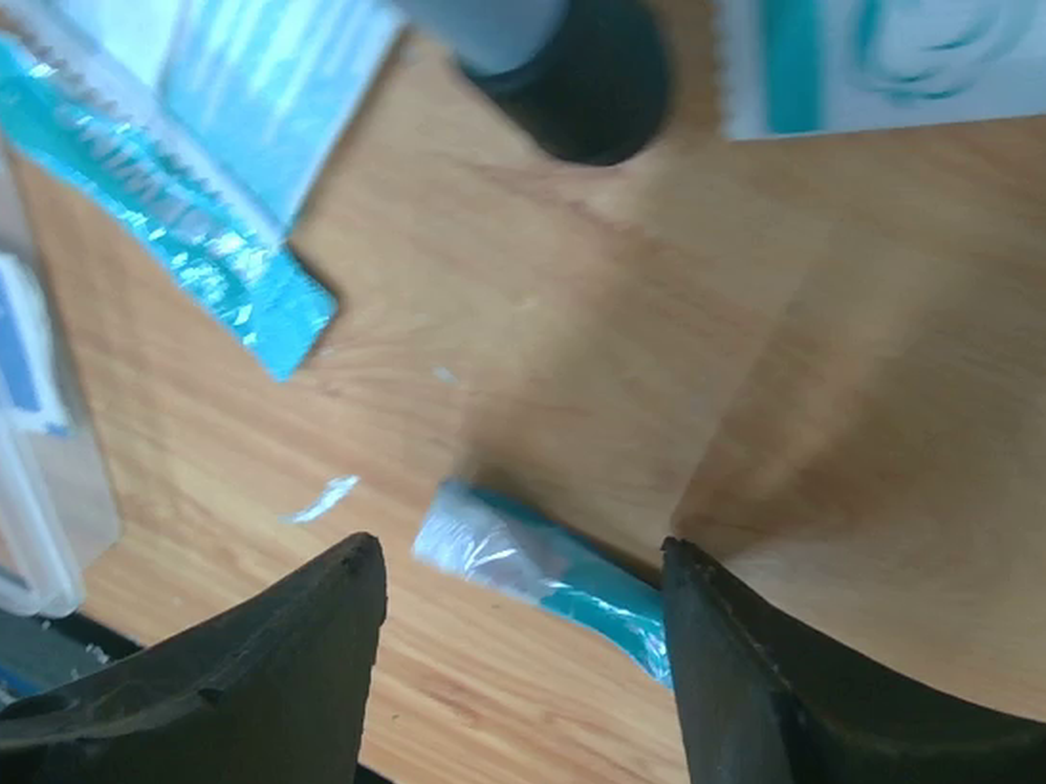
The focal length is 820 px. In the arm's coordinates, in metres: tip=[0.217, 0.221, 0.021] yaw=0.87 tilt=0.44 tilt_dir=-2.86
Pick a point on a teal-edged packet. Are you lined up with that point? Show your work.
Teal-edged packet: at (486, 540)
Going straight down, the gripper lands at: (541, 530)
Gap right in the picture ≈ -0.010 m
Gap up in the picture ≈ -0.005 m
Picture right, in the arm's axes = (cos(yaw), sin(yaw)) = (cos(0.87), sin(0.87)) = (0.645, 0.764)
Picture up, in the arm's axes = (-sin(yaw), cos(yaw)) = (-0.764, 0.645)
Move = gap right × picture right + gap up × picture up = -0.010 × (0.645, 0.764) + (-0.005) × (-0.764, 0.645) = (-0.003, -0.011) m
New position = tip + move = (0.217, 0.221) + (-0.003, -0.011) = (0.214, 0.210) m
Distance to move = √((-0.003)² + (-0.011)²) = 0.011 m
Lined up (within 0.02 m)? 0.011 < 0.02, so yes
